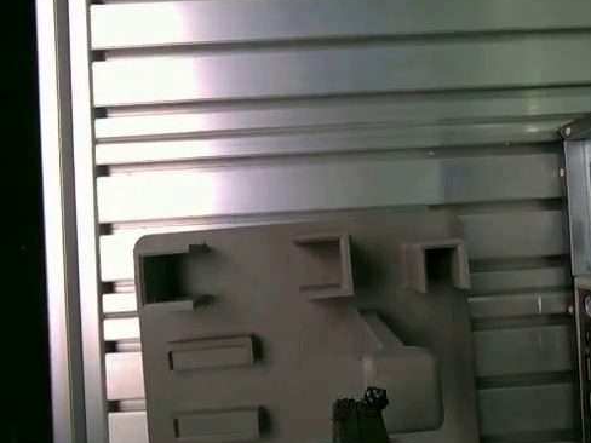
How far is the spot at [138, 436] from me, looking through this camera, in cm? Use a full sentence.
The estimated depth of the spot at [138, 436] from the camera is 32.2 centimeters.
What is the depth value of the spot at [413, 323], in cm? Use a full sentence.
Seen from the camera, the spot at [413, 323] lies at a depth of 31.1 centimeters.
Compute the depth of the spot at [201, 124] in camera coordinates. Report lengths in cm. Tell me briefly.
The spot at [201, 124] sits 33.1 centimeters from the camera.
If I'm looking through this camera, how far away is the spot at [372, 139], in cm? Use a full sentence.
The camera's distance to the spot at [372, 139] comes out to 32.5 centimeters.
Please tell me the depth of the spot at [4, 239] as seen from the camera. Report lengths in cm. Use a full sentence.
The distance from the camera to the spot at [4, 239] is 113.5 centimeters.
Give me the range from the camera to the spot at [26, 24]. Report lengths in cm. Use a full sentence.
The z-distance from the camera to the spot at [26, 24] is 115.8 centimeters.
